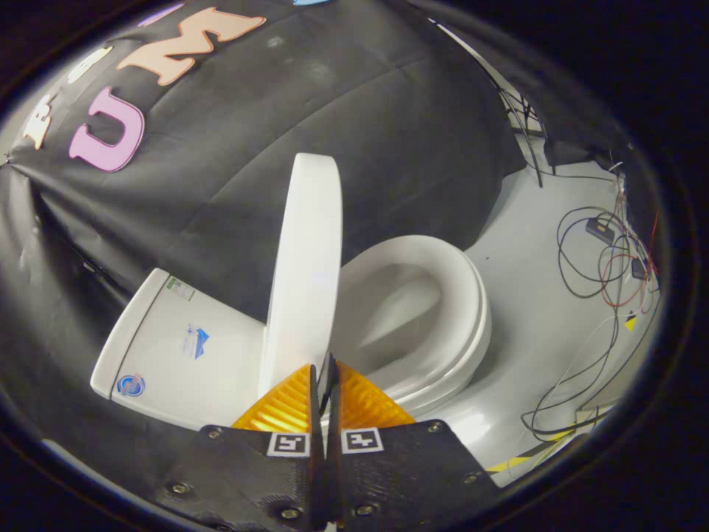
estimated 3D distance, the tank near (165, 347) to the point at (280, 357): 13.8 inches
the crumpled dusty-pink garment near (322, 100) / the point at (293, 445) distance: crumpled dusty-pink garment not visible
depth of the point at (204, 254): 23.9 inches
